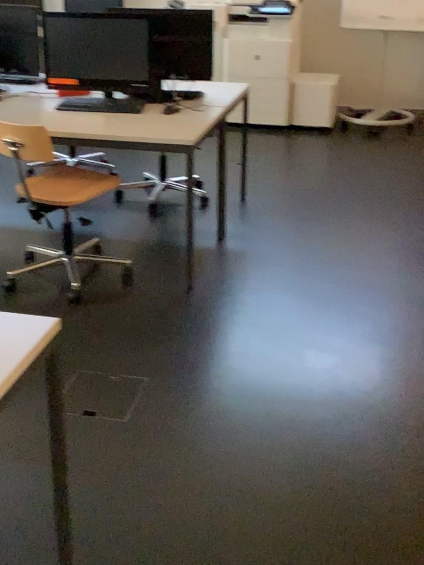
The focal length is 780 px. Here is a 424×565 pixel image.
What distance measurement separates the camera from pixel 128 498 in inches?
93.6

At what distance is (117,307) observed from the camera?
3.51m

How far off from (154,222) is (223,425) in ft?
6.44

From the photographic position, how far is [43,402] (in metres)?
2.83

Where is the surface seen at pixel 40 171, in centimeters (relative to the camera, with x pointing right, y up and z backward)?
(-80, 52, -361)

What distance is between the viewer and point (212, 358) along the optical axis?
3127 millimetres

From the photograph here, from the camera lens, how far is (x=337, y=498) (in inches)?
94.3

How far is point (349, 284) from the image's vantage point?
3763mm

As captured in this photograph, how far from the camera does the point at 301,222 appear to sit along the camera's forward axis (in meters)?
4.48

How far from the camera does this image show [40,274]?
361 centimetres

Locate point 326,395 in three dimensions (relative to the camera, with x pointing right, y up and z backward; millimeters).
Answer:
(418, -409, -2903)

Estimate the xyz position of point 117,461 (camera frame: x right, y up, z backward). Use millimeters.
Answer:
(-302, -567, -2534)

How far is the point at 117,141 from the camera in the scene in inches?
140

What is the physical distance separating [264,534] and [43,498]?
0.66 m
